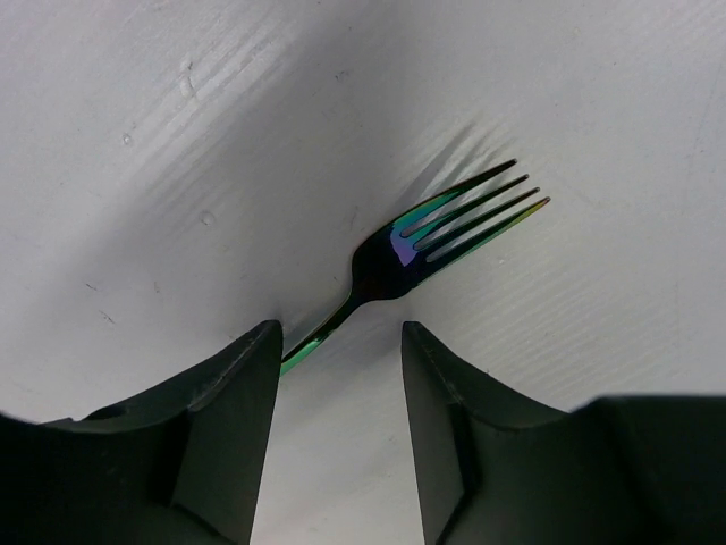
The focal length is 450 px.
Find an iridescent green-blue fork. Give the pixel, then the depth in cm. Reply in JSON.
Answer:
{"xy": [431, 239], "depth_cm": 13.4}

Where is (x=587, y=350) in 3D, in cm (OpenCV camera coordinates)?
(8.2, 2.5, 15.9)

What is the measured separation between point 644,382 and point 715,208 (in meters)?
0.069

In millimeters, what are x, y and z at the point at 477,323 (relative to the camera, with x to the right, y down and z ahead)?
(40, 15, 150)

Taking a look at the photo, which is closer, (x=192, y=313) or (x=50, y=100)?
(x=50, y=100)

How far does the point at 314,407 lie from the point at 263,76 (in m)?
0.112

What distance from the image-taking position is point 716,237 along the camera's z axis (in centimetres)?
14.0

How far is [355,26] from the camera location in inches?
4.24

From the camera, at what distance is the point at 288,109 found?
11.6 cm

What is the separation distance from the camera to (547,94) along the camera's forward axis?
11.7 centimetres

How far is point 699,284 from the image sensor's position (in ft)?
0.485

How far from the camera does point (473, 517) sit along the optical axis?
0.222ft

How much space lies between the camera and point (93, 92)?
11.1cm

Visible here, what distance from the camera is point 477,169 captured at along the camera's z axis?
0.126 meters

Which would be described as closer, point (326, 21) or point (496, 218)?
point (326, 21)

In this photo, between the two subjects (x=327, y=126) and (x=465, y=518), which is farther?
(x=327, y=126)

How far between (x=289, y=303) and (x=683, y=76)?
12.8 cm

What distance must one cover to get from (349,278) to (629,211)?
8.8cm
